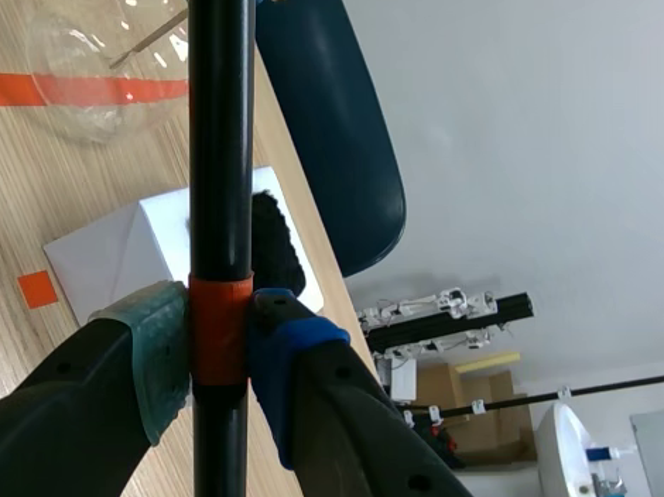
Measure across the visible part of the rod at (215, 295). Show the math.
True size ~ 1.3 cm
Edge pixels: (188, 295), (250, 295)
Size in pixels = 250 - 188 = 62 px
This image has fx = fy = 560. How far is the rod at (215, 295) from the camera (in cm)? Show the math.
Distance = focal length * true size / size in pixels = 560 * 1.3 / 62 = 11.7 cm
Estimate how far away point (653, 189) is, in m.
1.489
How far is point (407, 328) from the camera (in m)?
2.086
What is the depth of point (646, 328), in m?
1.918
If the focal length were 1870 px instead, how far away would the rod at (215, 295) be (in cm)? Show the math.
Distance = focal length * true size / size in pixels = 1870 * 1.3 / 62 = 39.2 cm
